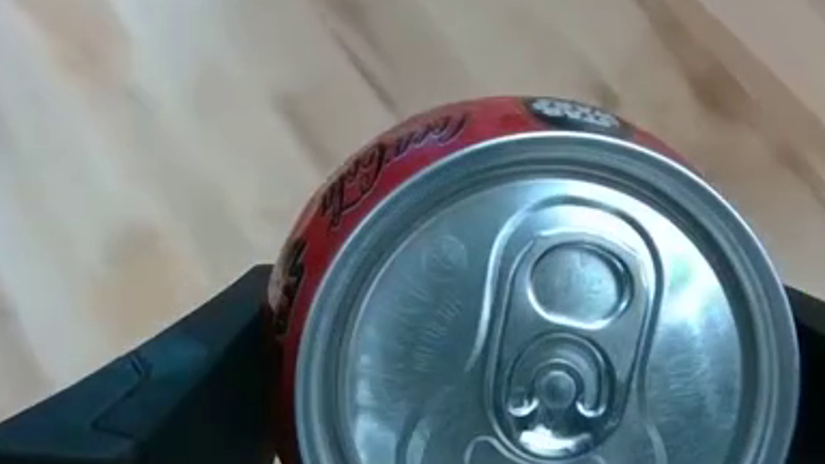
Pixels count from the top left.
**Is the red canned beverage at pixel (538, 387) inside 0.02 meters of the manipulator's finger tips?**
no

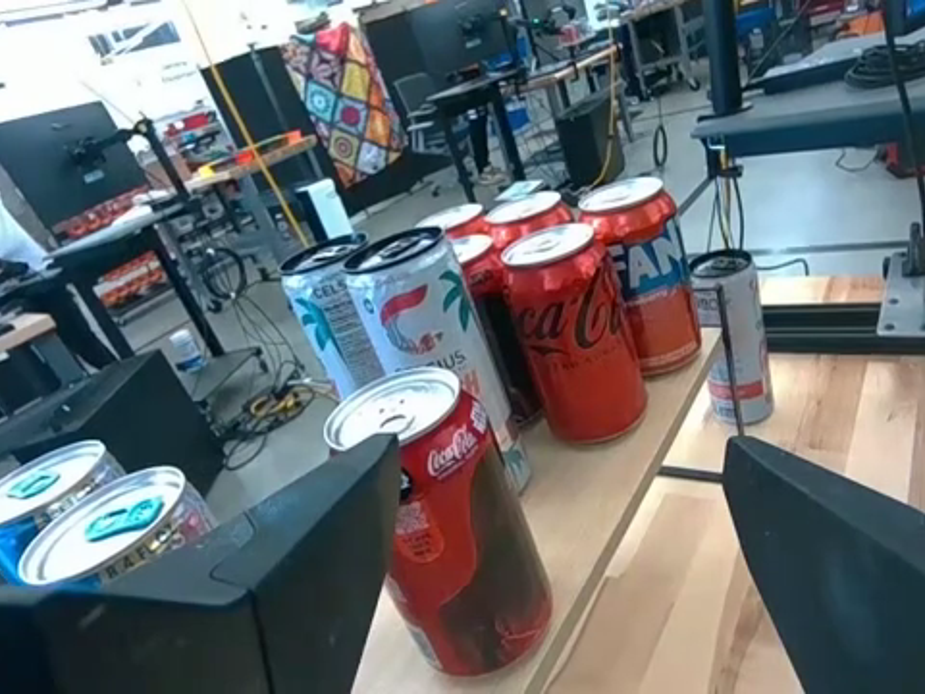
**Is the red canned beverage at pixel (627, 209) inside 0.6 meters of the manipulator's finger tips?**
yes

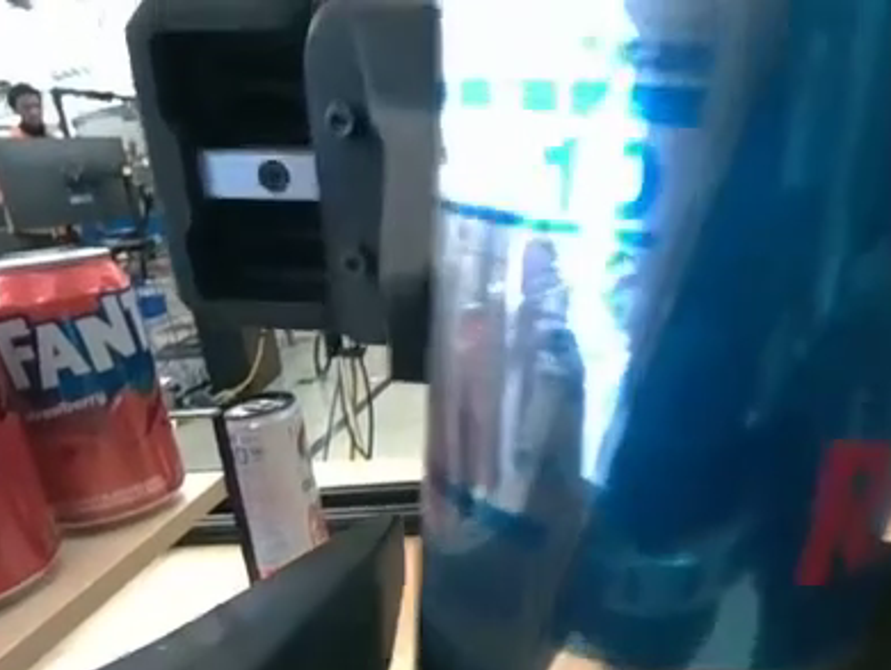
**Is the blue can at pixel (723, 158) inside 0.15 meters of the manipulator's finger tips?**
yes

